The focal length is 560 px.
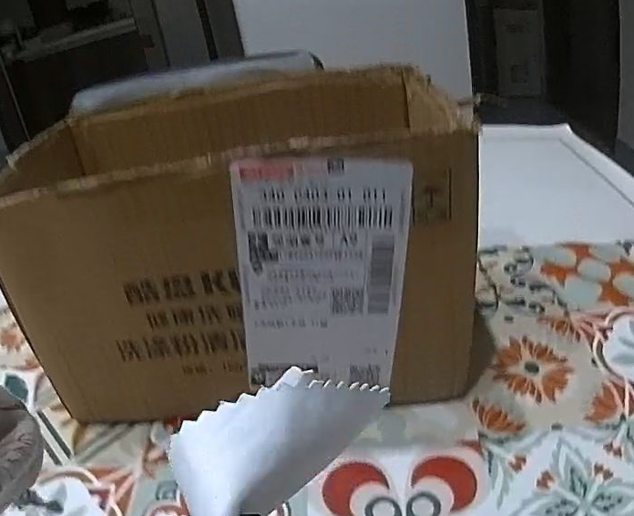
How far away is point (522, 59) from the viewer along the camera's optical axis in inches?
128.63

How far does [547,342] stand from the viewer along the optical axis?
13.12 inches

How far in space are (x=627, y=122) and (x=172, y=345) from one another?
2787mm

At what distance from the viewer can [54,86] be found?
3.187 metres

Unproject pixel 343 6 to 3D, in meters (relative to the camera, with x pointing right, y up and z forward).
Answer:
(0.092, 0.647, 1.346)

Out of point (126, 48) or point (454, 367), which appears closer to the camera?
point (454, 367)

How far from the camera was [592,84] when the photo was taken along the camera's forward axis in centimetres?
277.1

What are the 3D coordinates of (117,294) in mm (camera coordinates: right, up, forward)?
(-93, -16, 252)

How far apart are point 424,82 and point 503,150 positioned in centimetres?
35.6

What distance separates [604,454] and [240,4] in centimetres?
135.2

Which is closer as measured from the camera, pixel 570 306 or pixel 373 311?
pixel 373 311

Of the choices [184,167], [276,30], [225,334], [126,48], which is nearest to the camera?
[184,167]

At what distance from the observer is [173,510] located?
248mm

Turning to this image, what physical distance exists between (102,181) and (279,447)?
151mm

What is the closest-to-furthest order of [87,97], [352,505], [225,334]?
[352,505], [225,334], [87,97]

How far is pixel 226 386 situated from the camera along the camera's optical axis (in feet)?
0.934

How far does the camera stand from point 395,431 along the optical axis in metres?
0.283

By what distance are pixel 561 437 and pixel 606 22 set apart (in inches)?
114.93

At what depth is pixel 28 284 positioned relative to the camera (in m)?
0.246

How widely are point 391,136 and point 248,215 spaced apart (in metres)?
0.068

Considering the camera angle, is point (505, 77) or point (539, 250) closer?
point (539, 250)

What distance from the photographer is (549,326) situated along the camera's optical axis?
34.5cm

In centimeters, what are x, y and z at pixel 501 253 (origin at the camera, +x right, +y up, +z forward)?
(14.4, 0.8, 42.5)
